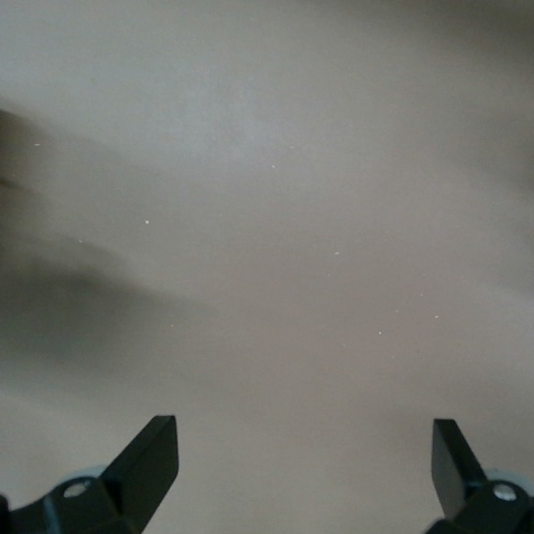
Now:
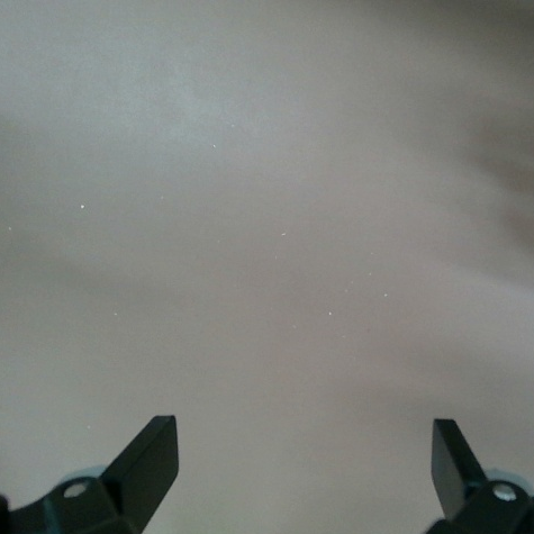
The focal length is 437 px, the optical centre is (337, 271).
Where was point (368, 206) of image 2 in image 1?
[421, 227]
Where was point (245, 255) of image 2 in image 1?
[299, 273]
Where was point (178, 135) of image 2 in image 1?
[239, 156]
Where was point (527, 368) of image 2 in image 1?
out of view
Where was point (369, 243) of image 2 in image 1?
[421, 264]
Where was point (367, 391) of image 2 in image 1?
[414, 413]
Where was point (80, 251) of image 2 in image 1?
[143, 264]
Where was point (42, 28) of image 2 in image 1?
[121, 58]
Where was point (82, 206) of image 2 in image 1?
[147, 221]
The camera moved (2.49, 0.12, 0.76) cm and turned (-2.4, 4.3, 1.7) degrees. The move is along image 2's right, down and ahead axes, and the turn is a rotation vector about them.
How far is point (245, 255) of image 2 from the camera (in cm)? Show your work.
In image 1: (299, 273)
Lens distortion: small
With the camera's turn undone = (299, 273) rotated by (2.4, -4.3, -1.7) degrees = (265, 256)
Parallax in x = 265 − 245 = 20 px
Pixels from centre = 265 − 337 = -72 px
Depth = (focal length × move right − pixels from centre × move ahead) ÷ parallax = (437 × 2.49 − (-72) × 0.76) ÷ 20 = (1088.13 − (-54.72)) ÷ 20 = 1142.85 ÷ 20 = 57.1 cm
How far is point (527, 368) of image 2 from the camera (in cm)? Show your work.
In image 1: out of view, so can't triangulate
Estimated depth ≈ 59.1 cm
